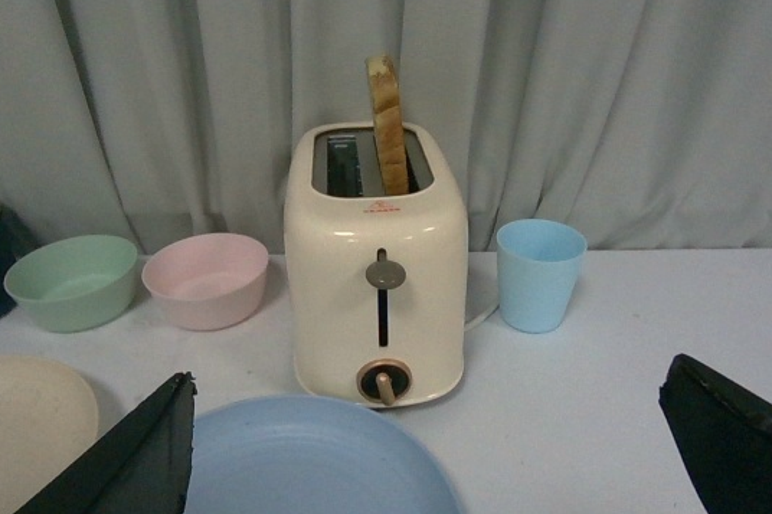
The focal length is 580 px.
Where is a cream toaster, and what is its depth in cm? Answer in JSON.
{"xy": [376, 261], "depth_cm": 35.5}
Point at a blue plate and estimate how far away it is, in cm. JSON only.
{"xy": [311, 491], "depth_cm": 37.0}
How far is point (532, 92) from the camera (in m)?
0.514
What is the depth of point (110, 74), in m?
0.519
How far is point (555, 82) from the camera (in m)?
0.505
